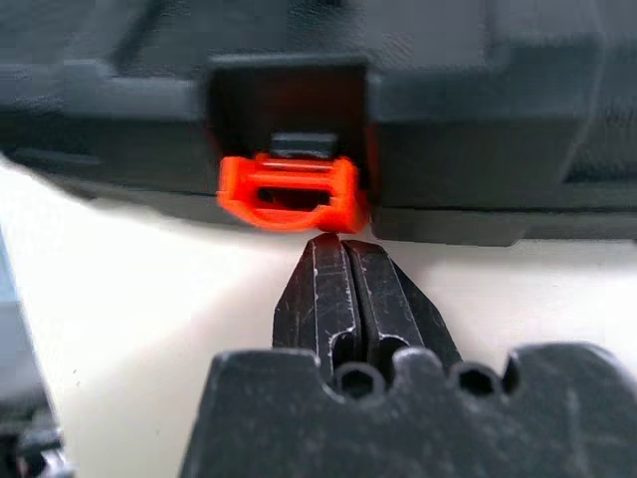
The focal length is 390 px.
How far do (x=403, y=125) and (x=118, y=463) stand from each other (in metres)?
0.113

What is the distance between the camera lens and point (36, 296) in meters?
0.137

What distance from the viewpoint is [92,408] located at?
11.4 cm

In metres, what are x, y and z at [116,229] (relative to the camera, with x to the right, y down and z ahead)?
(-0.073, -0.003, 0.145)

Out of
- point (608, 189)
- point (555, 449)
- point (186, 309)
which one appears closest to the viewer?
point (555, 449)

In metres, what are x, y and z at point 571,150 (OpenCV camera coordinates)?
(0.044, -0.015, 0.068)

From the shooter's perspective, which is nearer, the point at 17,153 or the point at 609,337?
the point at 609,337

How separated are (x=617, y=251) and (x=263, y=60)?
0.093m

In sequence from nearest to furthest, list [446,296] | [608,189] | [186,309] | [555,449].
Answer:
[555,449], [608,189], [446,296], [186,309]

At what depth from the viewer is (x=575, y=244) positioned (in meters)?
0.097

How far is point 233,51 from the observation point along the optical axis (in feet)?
0.254

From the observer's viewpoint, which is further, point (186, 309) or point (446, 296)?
point (186, 309)

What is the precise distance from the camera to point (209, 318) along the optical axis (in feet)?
0.392

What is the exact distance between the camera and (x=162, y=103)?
0.078 m

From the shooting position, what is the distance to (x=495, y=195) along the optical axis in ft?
0.265

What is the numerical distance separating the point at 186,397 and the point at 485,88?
105mm

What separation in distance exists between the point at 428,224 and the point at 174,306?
0.082 metres

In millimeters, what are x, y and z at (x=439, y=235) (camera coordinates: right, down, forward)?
(31, 0, 98)

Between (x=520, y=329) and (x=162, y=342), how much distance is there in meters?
0.099

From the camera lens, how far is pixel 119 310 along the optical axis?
128 millimetres

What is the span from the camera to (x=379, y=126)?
6.9 cm

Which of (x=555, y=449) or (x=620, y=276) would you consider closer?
(x=555, y=449)
